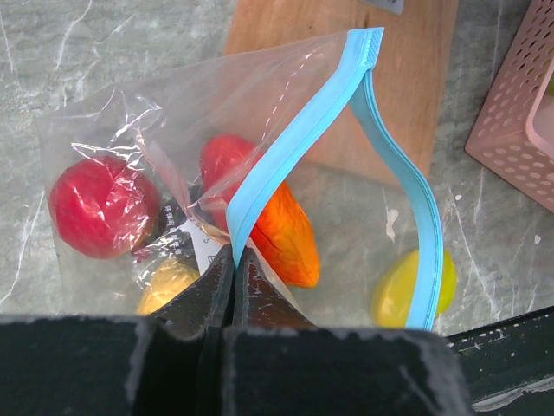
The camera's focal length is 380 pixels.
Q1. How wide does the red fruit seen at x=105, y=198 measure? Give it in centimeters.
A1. About 7.0 centimeters.

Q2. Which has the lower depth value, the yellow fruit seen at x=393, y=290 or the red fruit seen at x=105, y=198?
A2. The red fruit.

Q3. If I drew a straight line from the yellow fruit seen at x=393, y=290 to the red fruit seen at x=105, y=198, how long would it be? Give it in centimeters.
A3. About 23.9 centimeters.

